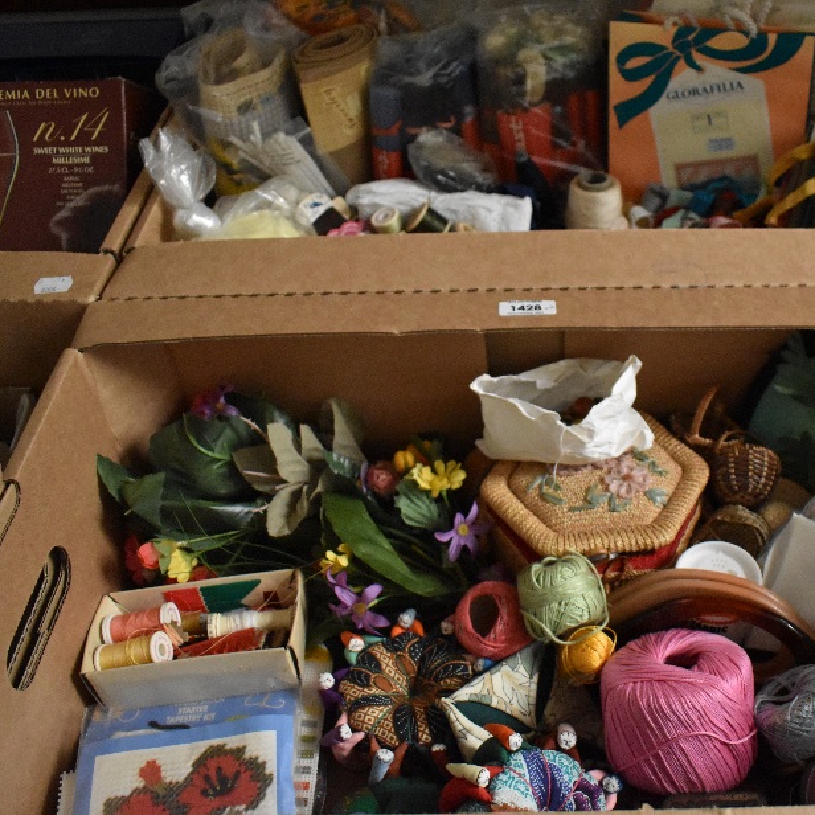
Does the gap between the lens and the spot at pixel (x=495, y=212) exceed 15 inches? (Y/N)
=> Y
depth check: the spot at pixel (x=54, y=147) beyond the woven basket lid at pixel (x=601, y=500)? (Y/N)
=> Y
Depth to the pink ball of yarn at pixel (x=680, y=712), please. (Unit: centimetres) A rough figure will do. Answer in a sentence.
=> Relative to the camera, the pink ball of yarn at pixel (x=680, y=712) sits at a depth of 58 centimetres.
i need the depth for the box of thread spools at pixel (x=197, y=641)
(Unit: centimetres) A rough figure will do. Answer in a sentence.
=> The depth of the box of thread spools at pixel (x=197, y=641) is 64 centimetres.
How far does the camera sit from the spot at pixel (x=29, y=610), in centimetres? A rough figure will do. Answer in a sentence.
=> Along the camera's viewing axis, the spot at pixel (x=29, y=610) is 59 centimetres out.
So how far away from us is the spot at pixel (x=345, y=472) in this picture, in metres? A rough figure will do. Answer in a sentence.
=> Looking through the camera, the spot at pixel (x=345, y=472) is about 0.68 metres away.
